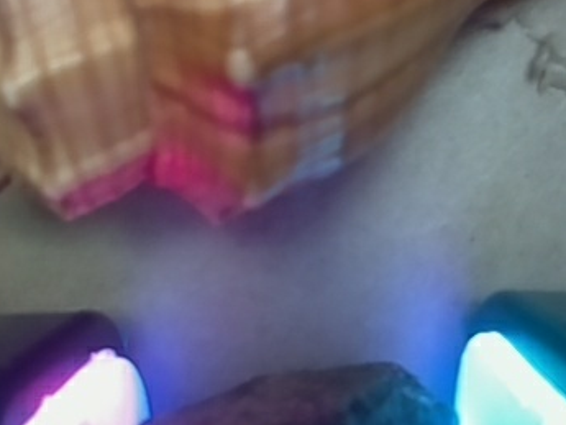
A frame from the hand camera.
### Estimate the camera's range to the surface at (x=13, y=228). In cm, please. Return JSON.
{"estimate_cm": 6.3}

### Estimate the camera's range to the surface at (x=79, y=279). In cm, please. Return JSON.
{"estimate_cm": 6.3}

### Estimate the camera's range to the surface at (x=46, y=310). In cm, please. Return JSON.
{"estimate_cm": 6.4}

